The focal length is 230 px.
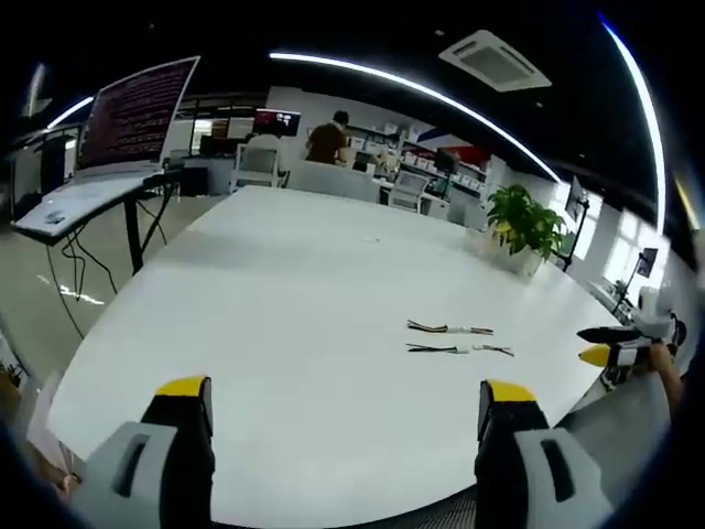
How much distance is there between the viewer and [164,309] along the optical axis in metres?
0.232

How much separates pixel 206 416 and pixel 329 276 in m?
0.348

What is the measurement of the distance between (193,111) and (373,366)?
621.9 centimetres

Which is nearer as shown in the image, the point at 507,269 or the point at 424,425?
the point at 424,425

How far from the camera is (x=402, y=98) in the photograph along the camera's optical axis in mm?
4274

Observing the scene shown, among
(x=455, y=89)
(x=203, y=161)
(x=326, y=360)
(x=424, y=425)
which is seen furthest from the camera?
(x=203, y=161)

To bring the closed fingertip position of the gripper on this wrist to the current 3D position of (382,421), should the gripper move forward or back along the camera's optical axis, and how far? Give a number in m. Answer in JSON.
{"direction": "forward", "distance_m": 0.062}

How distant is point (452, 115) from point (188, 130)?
6.197 meters

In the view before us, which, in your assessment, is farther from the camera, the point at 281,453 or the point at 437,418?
the point at 437,418

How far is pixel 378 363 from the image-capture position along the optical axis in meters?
0.255

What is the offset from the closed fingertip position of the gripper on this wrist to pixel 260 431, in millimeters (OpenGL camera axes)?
(-72, -81, -27)

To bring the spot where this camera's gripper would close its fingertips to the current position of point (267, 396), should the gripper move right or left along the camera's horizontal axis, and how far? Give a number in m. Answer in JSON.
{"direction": "left", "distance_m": 0.074}

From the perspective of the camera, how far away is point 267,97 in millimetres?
4023

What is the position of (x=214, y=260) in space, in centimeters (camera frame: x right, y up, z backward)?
(-24.1, 2.4, -36.4)

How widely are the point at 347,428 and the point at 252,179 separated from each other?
2419 millimetres

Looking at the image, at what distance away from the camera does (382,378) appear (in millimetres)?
235

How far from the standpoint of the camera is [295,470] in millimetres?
128

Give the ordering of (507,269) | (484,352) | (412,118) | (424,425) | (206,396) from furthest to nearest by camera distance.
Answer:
(412,118) > (507,269) > (484,352) > (424,425) > (206,396)

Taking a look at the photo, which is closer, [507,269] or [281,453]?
[281,453]

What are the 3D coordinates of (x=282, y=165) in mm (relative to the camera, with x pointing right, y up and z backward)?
(-676, 1094, -2098)

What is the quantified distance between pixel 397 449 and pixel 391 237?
2.005 ft

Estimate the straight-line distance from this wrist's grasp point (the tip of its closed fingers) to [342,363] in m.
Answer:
0.130

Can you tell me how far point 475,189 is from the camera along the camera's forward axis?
566.3 centimetres

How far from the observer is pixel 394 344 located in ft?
0.947

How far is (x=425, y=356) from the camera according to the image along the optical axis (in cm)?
27.8

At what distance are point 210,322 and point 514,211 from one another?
3.008 ft

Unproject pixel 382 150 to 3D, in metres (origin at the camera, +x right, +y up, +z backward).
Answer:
(0.691, 2.562, -4.291)
